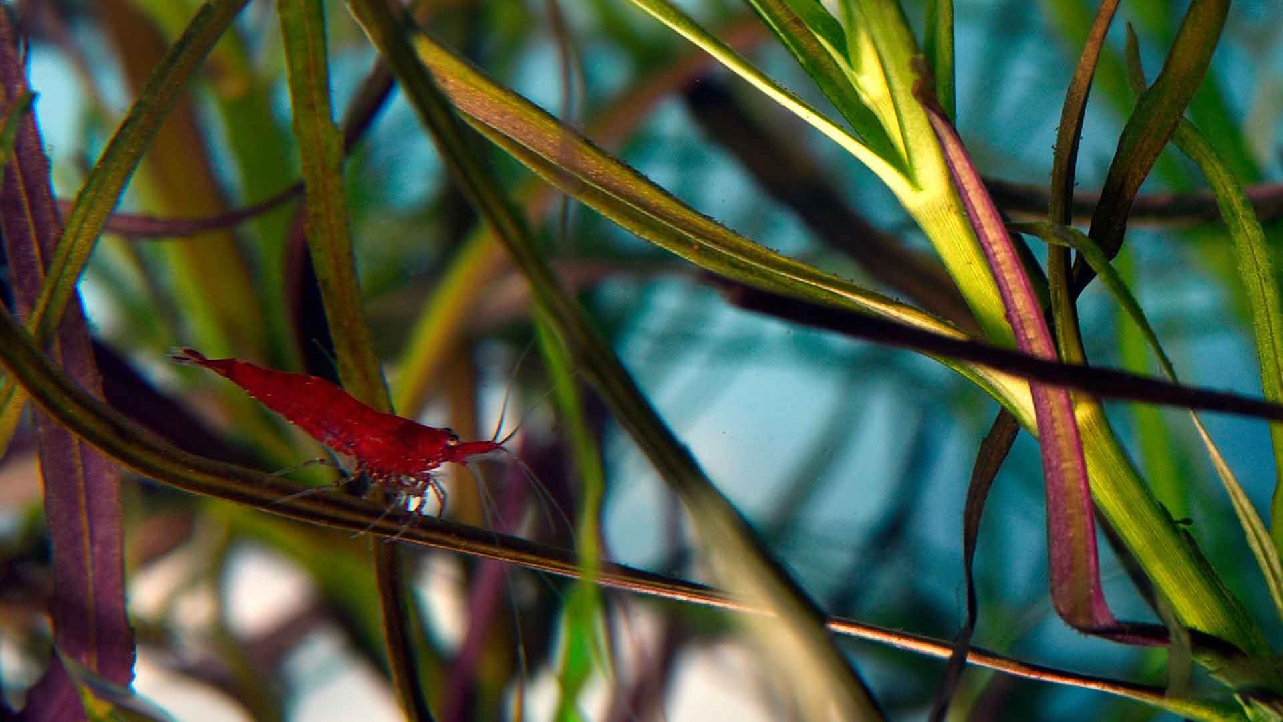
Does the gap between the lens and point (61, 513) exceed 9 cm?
No
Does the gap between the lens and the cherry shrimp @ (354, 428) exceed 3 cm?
Yes
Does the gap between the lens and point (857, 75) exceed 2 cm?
Yes
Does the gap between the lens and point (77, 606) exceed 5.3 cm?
Yes
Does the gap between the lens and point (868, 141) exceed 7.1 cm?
No
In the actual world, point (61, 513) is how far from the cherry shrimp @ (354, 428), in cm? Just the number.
2
